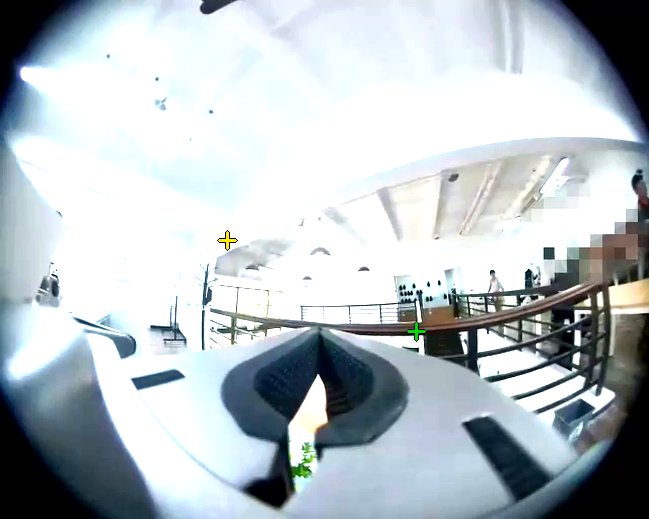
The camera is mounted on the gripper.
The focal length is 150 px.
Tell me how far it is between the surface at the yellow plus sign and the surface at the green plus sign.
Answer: 311 cm.
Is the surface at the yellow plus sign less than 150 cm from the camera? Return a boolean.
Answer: False
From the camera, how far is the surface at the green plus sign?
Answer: 83 cm.
